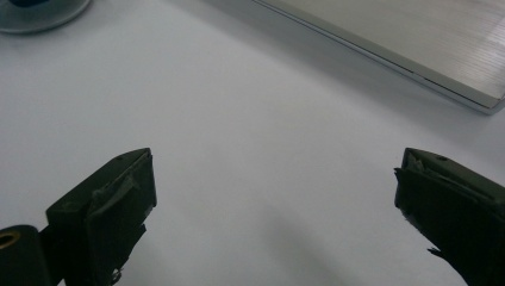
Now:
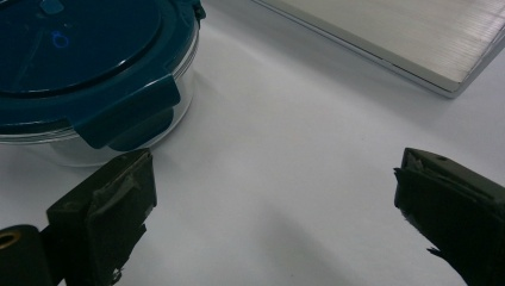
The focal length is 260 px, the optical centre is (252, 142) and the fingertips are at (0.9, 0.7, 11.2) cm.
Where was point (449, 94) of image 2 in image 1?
[487, 111]
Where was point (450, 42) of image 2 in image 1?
[487, 55]
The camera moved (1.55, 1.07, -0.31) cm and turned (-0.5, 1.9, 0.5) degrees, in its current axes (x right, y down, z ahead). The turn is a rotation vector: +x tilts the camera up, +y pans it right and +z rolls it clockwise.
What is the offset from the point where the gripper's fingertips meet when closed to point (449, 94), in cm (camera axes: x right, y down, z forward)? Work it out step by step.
Same point in image 1: (487, 111)
Lens distortion: small
With the camera's turn undone = (487, 111) rotated by (0.5, -1.9, -0.5) degrees = (472, 108)
Shift in x = 472 - 449 = 23 px
Pixels from centre = 472 - 252 = 220 px
Depth = (focal length * move right - pixels from centre * move ahead) / shift = (260 * 1.55 - 220 * (-0.31)) / 23 = (403 - (-68.2)) / 23 = 471.2 / 23 = 20.5 cm
Right of the camera: about 15.8 cm
Down from the camera: about -3.8 cm
From the fingertips = (right, down, depth) - fingertips = (15.8, -3.8, 20.5) - (0.9, 0.7, 11.2) = (14.9, -4.5, 9.3) cm
Between the fingers? no
